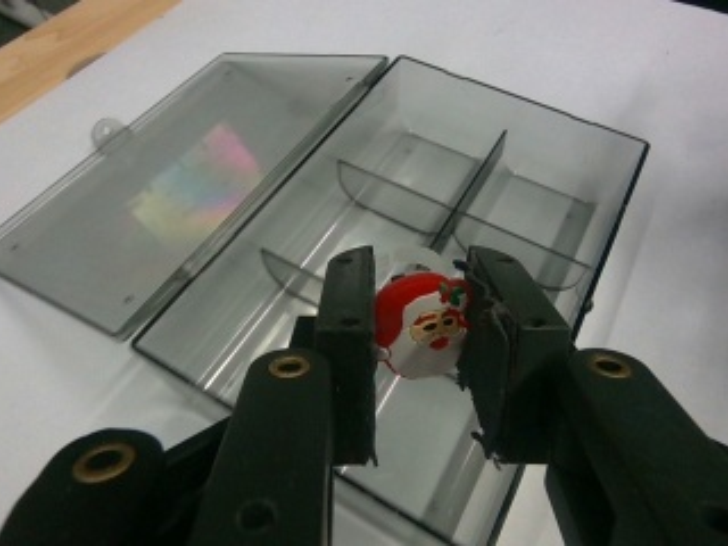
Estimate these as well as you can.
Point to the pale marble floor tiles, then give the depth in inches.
Not in this picture.
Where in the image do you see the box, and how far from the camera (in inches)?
(553, 169), 10 inches
